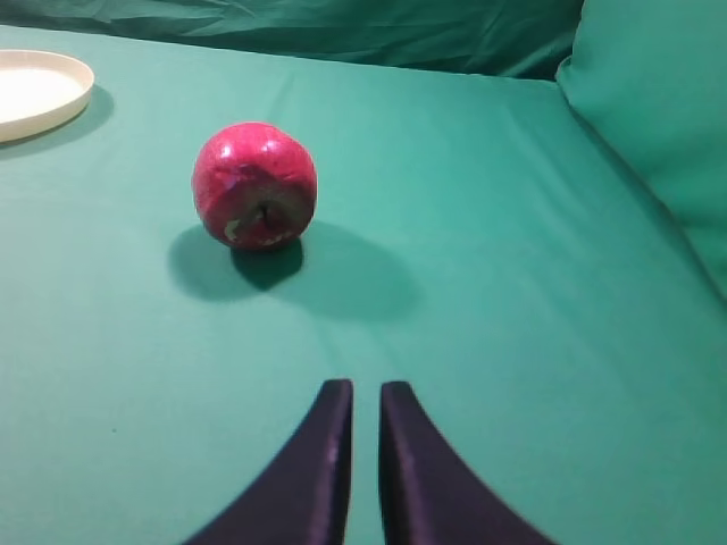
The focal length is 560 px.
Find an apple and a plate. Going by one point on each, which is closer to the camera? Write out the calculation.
Apple: pixel (253, 178), depth ≈ 32.4 cm
Plate: pixel (47, 85), depth ≈ 54.2 cm
Compare the depths: 32.4 < 54.2
Answer: apple
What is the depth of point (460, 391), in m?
0.290
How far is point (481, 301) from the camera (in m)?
0.347
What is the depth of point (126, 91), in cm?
55.4
